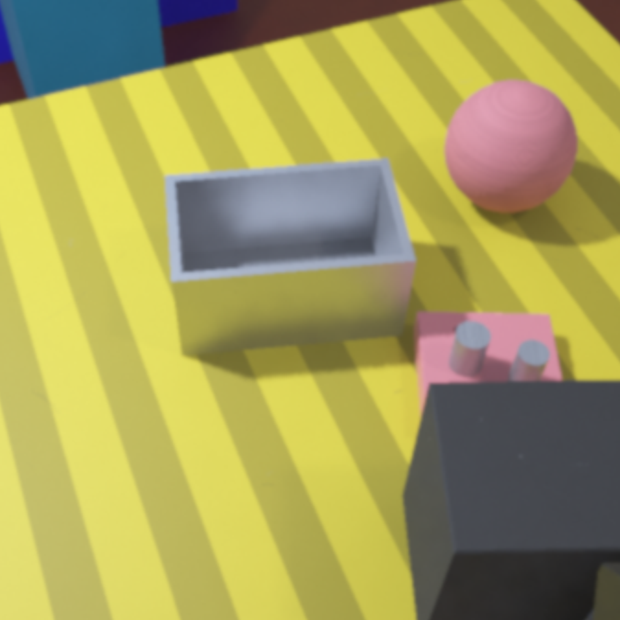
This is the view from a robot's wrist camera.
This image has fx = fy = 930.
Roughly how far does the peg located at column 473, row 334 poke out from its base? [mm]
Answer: roughly 22 millimeters
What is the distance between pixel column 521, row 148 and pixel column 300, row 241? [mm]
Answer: roughly 118 millimeters
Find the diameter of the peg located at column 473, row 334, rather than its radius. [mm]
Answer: roughly 15 millimeters
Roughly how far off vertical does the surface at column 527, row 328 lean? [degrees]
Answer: roughly 90 degrees
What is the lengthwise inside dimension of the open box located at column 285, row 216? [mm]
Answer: roughly 98 millimeters
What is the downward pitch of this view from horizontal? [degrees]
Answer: roughly 51 degrees
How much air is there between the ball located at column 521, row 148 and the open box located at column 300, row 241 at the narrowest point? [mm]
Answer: roughly 41 millimeters
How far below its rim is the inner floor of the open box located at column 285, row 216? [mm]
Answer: roughly 50 millimeters
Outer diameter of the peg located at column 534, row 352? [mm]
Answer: roughly 14 millimeters
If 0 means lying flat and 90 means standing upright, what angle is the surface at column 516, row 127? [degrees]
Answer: roughly 34 degrees
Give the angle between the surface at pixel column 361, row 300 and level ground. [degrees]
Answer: roughly 90 degrees
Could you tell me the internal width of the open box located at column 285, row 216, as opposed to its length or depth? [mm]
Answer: roughly 58 millimeters
